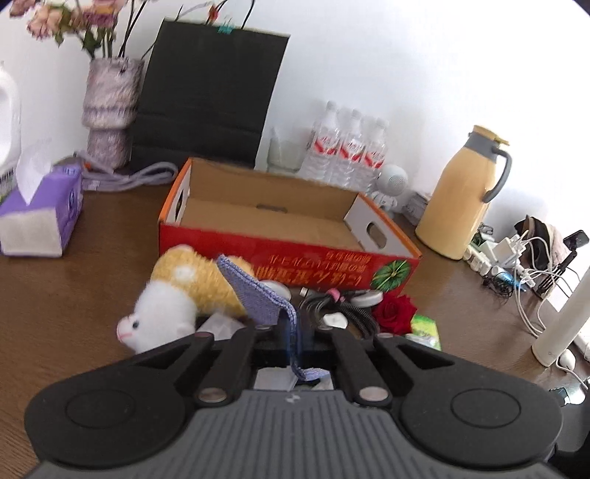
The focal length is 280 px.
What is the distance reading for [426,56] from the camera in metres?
0.503

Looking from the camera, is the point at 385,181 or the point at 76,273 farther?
the point at 385,181

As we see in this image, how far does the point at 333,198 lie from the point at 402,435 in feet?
1.575

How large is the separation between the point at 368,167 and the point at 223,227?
0.370 meters

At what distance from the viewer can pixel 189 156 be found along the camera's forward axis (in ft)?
1.543

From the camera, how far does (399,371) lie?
0.229ft

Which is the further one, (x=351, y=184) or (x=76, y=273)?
(x=351, y=184)

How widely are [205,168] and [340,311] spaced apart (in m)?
0.312

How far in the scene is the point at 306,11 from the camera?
426mm

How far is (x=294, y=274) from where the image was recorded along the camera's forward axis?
304 mm

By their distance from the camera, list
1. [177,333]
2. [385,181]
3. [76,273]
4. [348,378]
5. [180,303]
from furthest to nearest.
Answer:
[385,181], [76,273], [180,303], [177,333], [348,378]

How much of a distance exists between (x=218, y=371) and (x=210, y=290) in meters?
0.157

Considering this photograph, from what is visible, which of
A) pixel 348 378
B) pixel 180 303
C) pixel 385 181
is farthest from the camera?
pixel 385 181

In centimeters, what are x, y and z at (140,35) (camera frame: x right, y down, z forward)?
(-32.8, -45.2, 38.5)

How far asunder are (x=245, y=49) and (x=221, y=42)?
0.155 feet

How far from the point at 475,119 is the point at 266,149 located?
0.604m

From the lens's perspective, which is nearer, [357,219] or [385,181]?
[357,219]

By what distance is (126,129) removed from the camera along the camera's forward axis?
0.444 m

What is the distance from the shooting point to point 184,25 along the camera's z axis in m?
0.342

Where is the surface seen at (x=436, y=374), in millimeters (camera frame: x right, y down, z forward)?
(39, 35, 62)

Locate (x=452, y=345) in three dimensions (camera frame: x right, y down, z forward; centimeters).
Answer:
(21.0, 13.1, 30.6)

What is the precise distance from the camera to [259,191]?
0.468 metres

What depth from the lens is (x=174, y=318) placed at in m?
0.182
